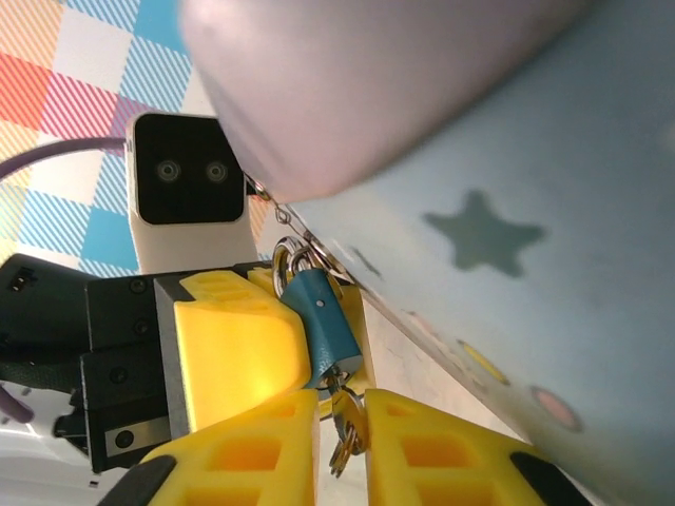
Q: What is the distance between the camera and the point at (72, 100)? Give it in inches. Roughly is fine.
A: 23 in
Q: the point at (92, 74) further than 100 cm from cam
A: no
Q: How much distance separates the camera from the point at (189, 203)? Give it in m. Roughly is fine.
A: 0.16 m
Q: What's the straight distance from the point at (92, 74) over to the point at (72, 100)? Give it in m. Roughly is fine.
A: 0.05 m
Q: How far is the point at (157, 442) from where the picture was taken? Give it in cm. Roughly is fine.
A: 15 cm
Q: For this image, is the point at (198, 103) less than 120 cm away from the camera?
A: yes
